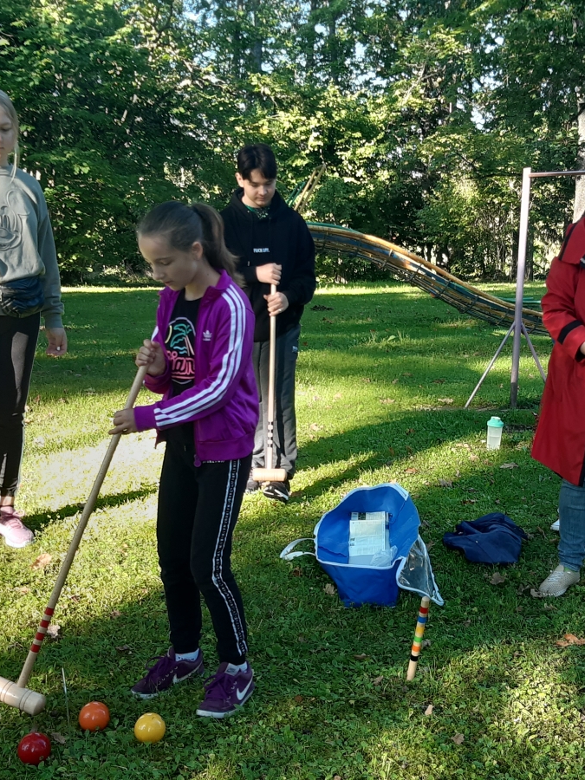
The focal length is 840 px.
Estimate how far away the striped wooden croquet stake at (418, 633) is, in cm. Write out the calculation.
Endpoints: (426, 596), (409, 681)
Real span ~ 34.0 cm
Span in pixels = sqrt((426 - 409)**2 + (681 - 596)**2) = 87 px
Distance from the camera = focal length * real span / span in pixels = 840 * 34.0 / 87 = 328.3 cm
